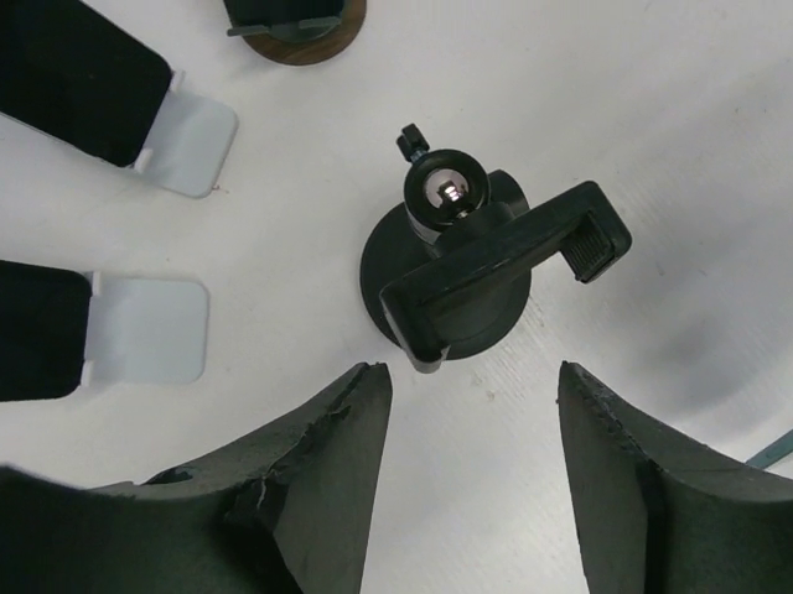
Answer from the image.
How far in front of the end effector tip, along its axis, is the brown round stand @ (297, 55)? [centimetres]
=> around 28.2 cm
Compute the lateral displacement of the brown round stand @ (297, 55) from the center of the fingertips. [centimetres]
=> 12.3 cm left
For the white stand @ (148, 316), what's the left/right correction for the gripper? [centimetres]
=> 21.4 cm left
Along the viewing direction, how far away is the white stand @ (148, 316)? [centimetres]
=> around 34.7 cm
